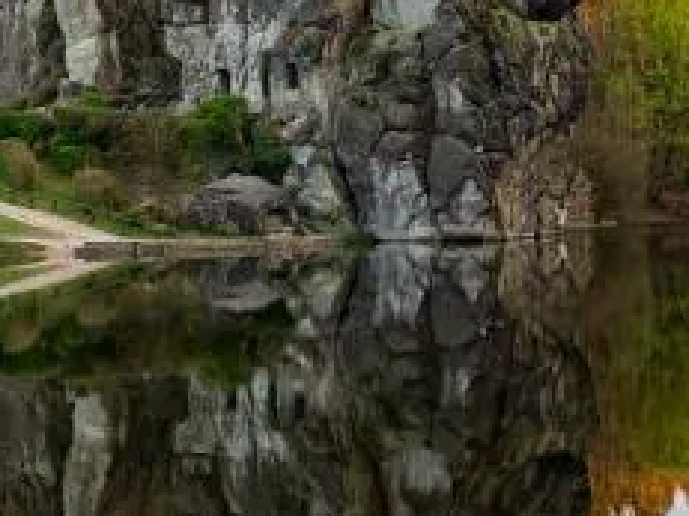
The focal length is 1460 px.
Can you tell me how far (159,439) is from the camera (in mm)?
21577

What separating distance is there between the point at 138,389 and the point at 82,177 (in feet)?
136

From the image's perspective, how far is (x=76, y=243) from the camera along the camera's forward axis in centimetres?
5935

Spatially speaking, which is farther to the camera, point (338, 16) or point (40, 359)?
point (338, 16)

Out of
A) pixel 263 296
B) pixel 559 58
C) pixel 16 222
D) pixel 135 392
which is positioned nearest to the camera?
pixel 135 392

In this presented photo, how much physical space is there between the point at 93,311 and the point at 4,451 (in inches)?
701

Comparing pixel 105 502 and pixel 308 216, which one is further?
pixel 308 216

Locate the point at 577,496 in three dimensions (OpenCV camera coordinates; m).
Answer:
(2.88, 2.96, 18.21)

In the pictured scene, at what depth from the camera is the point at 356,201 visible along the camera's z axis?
69.1 m

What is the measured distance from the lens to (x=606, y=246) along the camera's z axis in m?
69.6

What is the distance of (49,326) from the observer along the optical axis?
35.7 meters

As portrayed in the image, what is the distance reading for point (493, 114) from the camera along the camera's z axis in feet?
226

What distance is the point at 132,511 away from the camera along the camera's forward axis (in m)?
17.5

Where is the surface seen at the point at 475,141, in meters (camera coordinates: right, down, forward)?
(6.15, -5.46, 68.31)

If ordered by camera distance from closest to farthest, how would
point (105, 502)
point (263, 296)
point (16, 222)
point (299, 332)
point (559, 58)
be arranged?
point (105, 502), point (299, 332), point (263, 296), point (16, 222), point (559, 58)

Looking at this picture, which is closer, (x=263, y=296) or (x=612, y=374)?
(x=612, y=374)

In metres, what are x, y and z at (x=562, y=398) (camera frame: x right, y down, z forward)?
(3.73, 2.40, 25.15)

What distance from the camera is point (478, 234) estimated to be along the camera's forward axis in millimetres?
68370

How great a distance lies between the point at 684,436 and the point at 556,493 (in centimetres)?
466

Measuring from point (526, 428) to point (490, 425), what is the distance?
1.86 ft

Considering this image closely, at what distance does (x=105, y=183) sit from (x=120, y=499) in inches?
1917

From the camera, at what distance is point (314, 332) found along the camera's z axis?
34.3 meters

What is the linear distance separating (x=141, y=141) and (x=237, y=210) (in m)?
8.36
